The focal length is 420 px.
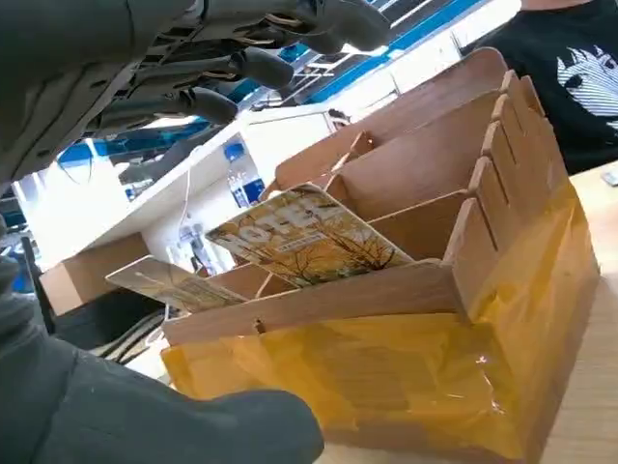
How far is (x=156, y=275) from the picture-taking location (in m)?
0.18

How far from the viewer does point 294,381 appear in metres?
0.18

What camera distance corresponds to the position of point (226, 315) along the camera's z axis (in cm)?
19.6

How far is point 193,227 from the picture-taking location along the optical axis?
0.94m

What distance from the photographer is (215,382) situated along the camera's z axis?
0.722 ft

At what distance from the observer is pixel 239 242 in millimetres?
139

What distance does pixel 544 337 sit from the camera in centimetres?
14.3
